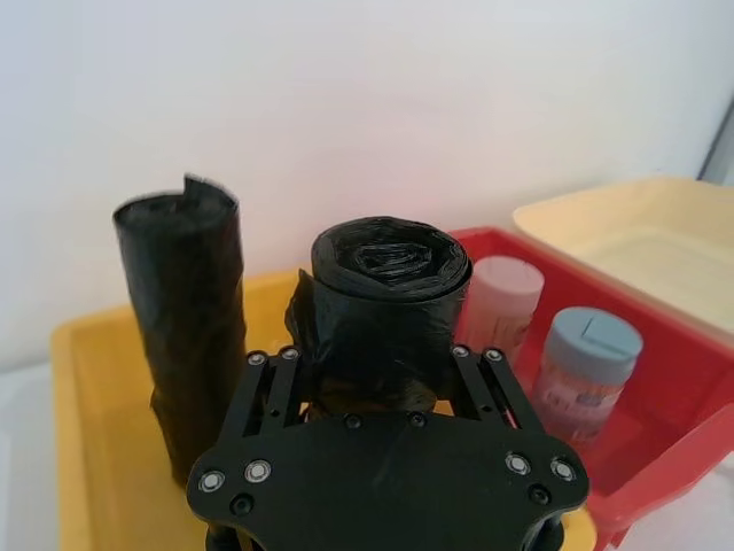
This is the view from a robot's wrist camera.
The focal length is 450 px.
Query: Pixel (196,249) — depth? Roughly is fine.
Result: 0.17m
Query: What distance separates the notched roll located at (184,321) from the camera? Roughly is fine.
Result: 0.18m
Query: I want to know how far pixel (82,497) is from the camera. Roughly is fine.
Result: 0.17m
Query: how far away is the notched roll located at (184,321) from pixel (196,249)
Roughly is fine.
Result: 0.03m
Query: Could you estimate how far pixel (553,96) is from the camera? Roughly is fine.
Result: 0.50m
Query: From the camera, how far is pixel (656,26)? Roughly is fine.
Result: 0.54m
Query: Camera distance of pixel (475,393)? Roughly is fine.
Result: 0.14m
